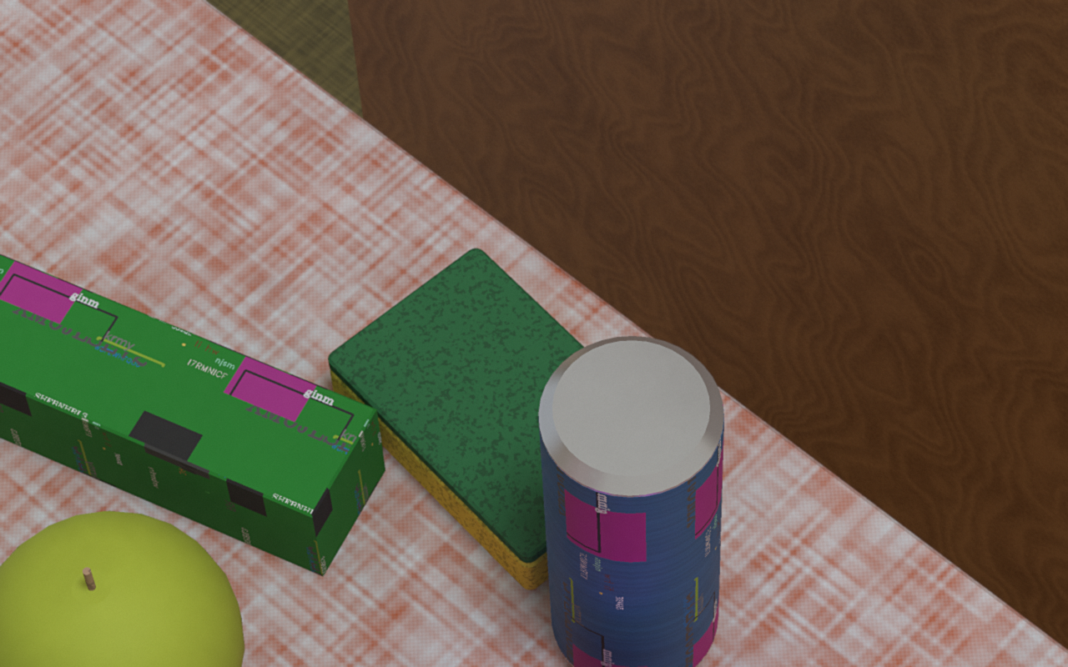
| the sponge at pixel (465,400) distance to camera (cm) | 109 |
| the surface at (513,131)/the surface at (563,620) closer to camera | surface at (563,620) |
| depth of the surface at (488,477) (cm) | 107 |
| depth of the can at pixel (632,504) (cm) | 95 |
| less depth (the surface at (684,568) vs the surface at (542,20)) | surface at (684,568) |
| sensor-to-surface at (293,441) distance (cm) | 106 |
